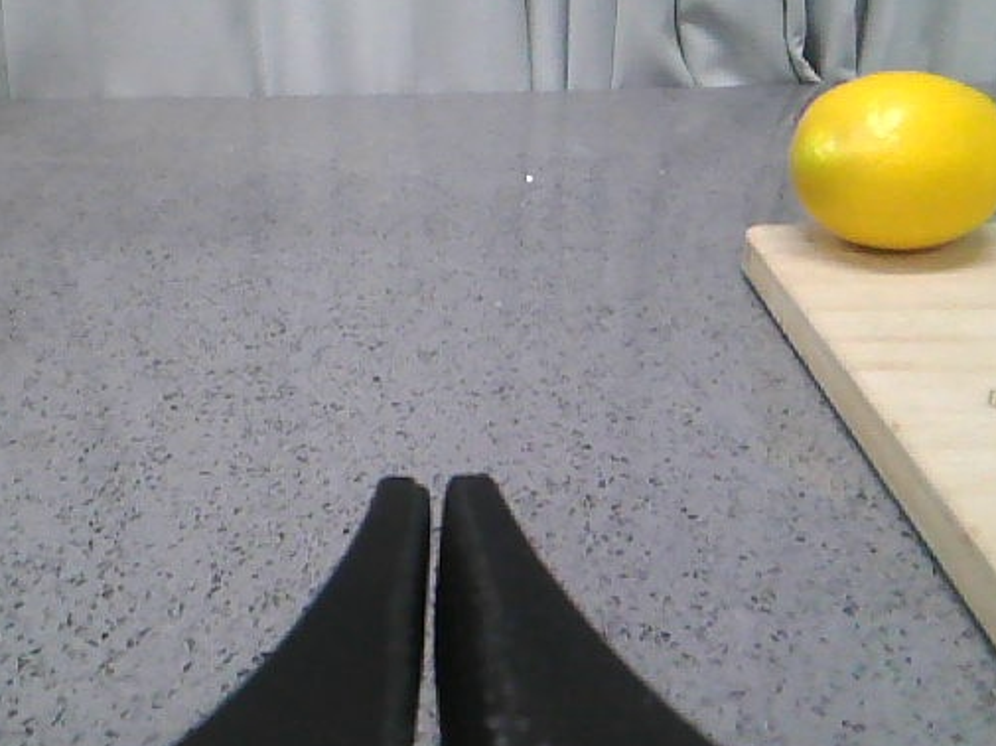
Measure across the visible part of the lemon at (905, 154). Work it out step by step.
True size ~ 6.3 cm
Opposite edges: (905, 72), (905, 249)
Size in the image = 249 - 72 = 177 px
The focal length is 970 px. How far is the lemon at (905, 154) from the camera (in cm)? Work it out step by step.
Depth = focal length * true size / size in the image = 970 * 6.3 / 177 = 34.5 cm
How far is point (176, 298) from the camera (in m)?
0.40
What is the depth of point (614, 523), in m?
0.26
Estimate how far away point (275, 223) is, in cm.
47.0
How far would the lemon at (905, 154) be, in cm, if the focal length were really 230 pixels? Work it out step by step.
Depth = focal length * true size / size in the image = 230 * 6.3 / 177 = 8.2 cm
